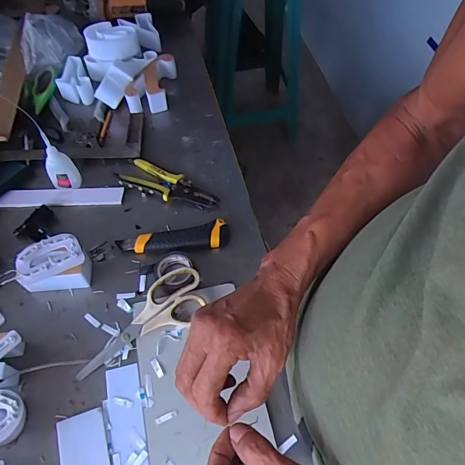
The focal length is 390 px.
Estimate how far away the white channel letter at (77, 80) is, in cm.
73.9
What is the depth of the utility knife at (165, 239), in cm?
56.7
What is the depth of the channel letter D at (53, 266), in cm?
52.8
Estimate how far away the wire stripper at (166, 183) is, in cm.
61.8
